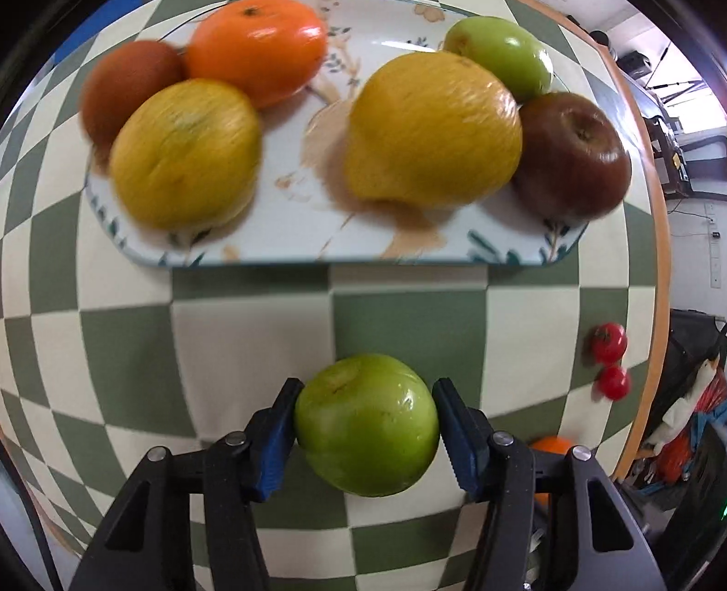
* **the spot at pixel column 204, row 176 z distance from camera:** 6.7 cm.
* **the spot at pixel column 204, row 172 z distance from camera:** 6.6 cm.
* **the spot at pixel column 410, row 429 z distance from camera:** 8.2 cm.
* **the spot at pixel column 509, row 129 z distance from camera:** 7.1 cm.
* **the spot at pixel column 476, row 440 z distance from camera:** 6.9 cm.
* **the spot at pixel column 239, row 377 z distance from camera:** 12.2 cm.
